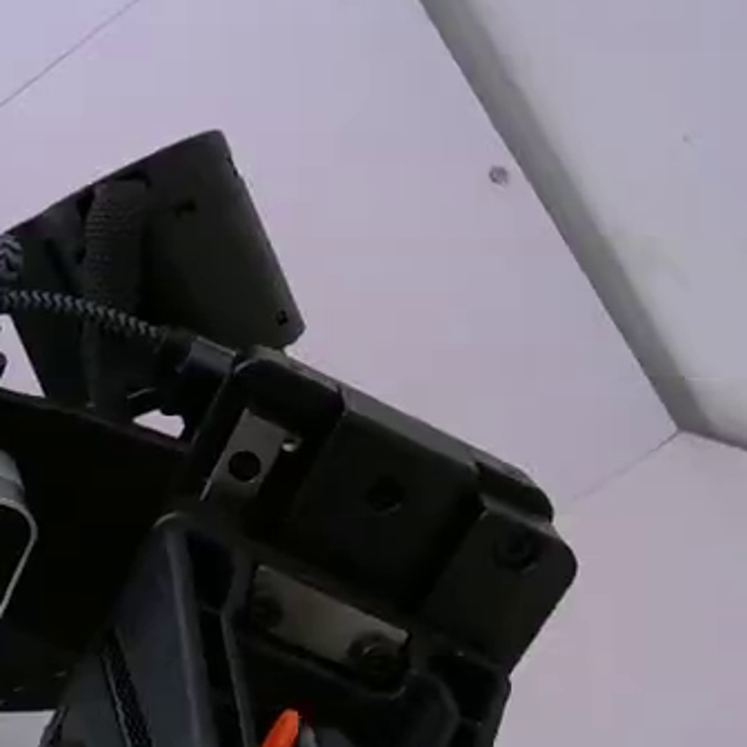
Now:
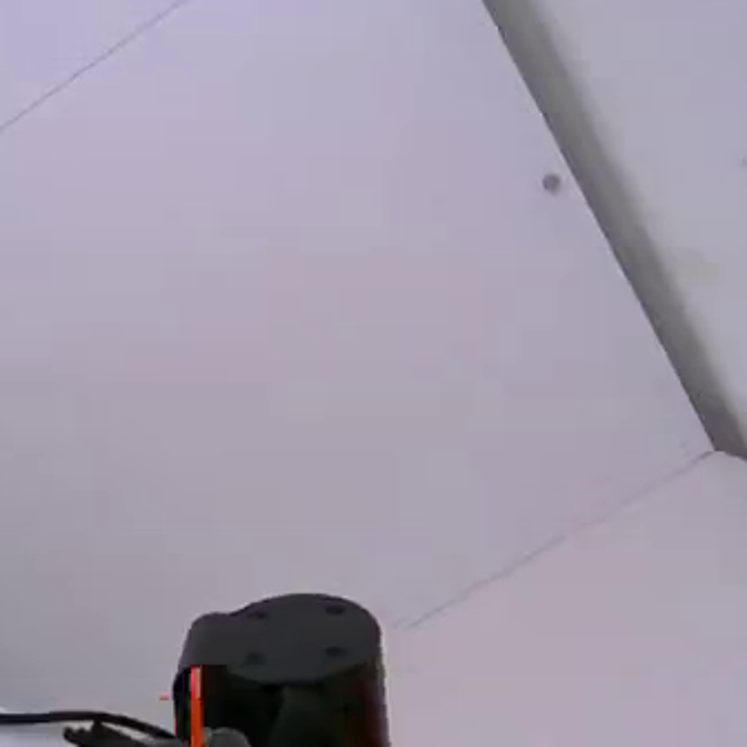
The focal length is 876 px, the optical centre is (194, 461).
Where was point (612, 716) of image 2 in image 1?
[599, 703]
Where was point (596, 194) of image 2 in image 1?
[546, 188]
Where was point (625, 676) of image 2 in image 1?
[609, 663]
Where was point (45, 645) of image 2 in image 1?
hidden
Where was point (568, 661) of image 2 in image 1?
[550, 652]
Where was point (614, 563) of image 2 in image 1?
[590, 553]
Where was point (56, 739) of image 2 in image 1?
moved
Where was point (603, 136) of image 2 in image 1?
[548, 130]
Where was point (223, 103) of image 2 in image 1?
[171, 115]
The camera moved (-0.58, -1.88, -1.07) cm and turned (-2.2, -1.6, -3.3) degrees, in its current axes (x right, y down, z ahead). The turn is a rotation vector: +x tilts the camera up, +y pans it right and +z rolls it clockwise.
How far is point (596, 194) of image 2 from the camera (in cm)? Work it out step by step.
In image 1: (546, 188)
Lens distortion: small
With the camera's turn undone = (546, 188) rotated by (2.2, 1.6, 3.3) degrees = (596, 169)
Shift in y = 169 − 194 = -25 px
Pixels from centre = 169 − 461 = -292 px
Depth = (focal length × move down − pixels from centre × move ahead) ÷ shift = (876 × (-1.88) − (-292) × (-1.07)) ÷ (-25) = (-1646.88 − 312.44) ÷ (-25) = -1959.32 ÷ (-25) = 78.4 cm
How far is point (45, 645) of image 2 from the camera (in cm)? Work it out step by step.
In image 1: hidden, so can't triangulate
Depth ≈ 86.3 cm
